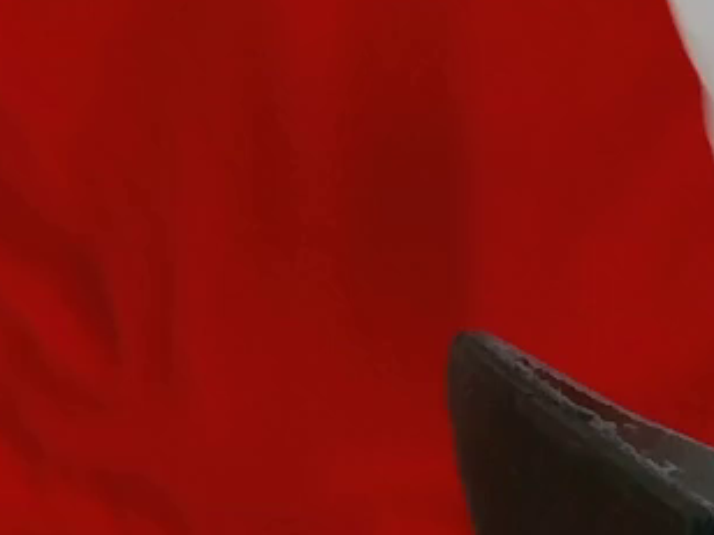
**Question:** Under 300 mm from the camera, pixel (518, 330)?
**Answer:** Yes

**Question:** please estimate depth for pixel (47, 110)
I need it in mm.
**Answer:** About 225 mm.

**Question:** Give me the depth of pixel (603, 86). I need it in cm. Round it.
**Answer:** That's 22 cm.

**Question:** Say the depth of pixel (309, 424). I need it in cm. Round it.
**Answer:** Around 22 cm.

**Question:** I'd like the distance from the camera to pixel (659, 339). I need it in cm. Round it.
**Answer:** 22 cm from the camera.

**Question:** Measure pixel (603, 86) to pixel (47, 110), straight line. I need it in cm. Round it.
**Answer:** About 12 cm, straight-line.

